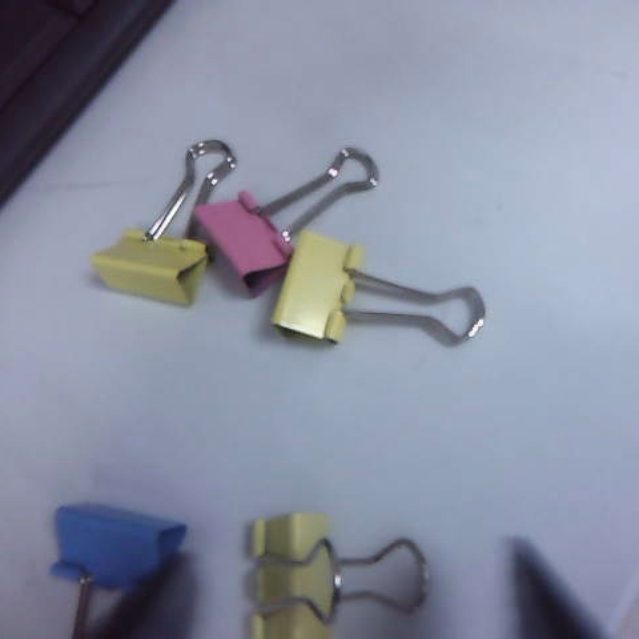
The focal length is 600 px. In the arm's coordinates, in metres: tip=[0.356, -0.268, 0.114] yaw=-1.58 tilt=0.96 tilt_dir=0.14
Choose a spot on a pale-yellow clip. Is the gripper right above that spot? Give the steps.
Pale-yellow clip: pixel (293, 586)
Where the gripper would land: (396, 573)
Error right in the image ~ -0.021 m
Error up in the image ~ -0.002 m
Image right, in the arm's axes = (cos(yaw), sin(yaw)) = (cos(-1.58), sin(-1.58)) = (-0.009, -1.000)
Image up, in the arm's axes = (-sin(yaw), cos(yaw)) = (1.000, -0.009)
Move = error right * image right + error up * image up = -0.021 * (-0.009, -1.000) + (-0.002) * (1.000, -0.009) = (-0.002, 0.021) m
Target = tip + move = (0.356, -0.268) + (-0.002, 0.021) = (0.354, -0.247) m
Length of the move = sqrt((-0.002)**2 + 0.021**2) = 0.021 m
Lined up (within 0.02 m)? 0.021 >= 0.02, so no
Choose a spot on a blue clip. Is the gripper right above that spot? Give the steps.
Blue clip: pixel (116, 539)
Where the gripper would land: (396, 573)
Error right in the image ~ -0.060 m
Error up in the image ~ 0.005 m
Image right, in the arm's axes = (cos(yaw), sin(yaw)) = (cos(-1.58), sin(-1.58)) = (-0.009, -1.000)
Image up, in the arm's axes = (-sin(yaw), cos(yaw)) = (1.000, -0.009)
Move = error right * image right + error up * image up = -0.060 * (-0.009, -1.000) + 0.005 * (1.000, -0.009) = (0.006, 0.060) m
Target = tip + move = (0.356, -0.268) + (0.006, 0.060) = (0.362, -0.208) m
Length of the move = sqrt(0.006**2 + 0.060**2) = 0.060 m
Lined up (within 0.02 m)? 0.060 >= 0.02, so no
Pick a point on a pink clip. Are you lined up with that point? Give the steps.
Pink clip: pixel (241, 240)
Where the gripper would land: (396, 573)
Error right in the image ~ -0.039 m
Error up in the image ~ 0.075 m
Image right, in the arm's axes = (cos(yaw), sin(yaw)) = (cos(-1.58), sin(-1.58)) = (-0.009, -1.000)
Image up, in the arm's axes = (-sin(yaw), cos(yaw)) = (1.000, -0.009)
Move = error right * image right + error up * image up = -0.039 * (-0.009, -1.000) + 0.075 * (1.000, -0.009) = (0.075, 0.038) m
Target = tip + move = (0.356, -0.268) + (0.075, 0.038) = (0.431, -0.230) m
Length of the move = sqrt(0.075**2 + 0.038**2) = 0.084 m
Lined up (within 0.02 m)? 0.084 >= 0.02, so no
